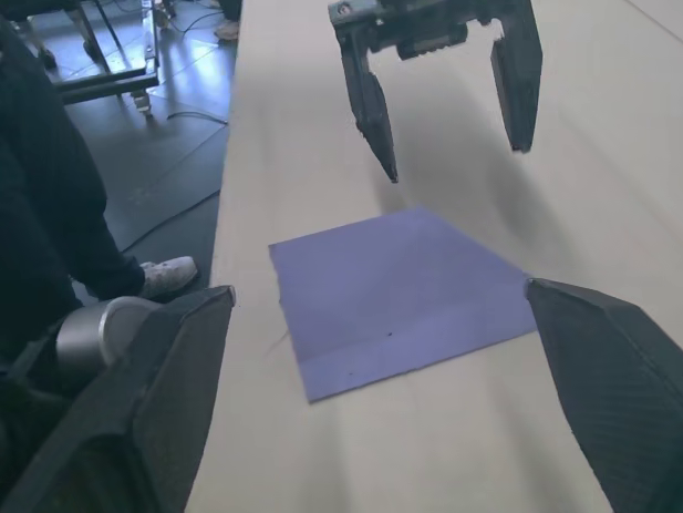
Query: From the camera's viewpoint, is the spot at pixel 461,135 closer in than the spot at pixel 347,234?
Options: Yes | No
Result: No
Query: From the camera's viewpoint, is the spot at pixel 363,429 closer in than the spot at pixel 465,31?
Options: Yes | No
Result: Yes
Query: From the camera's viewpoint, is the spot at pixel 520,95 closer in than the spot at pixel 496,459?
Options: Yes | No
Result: No
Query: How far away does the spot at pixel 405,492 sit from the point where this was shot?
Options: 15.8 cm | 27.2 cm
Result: 15.8 cm
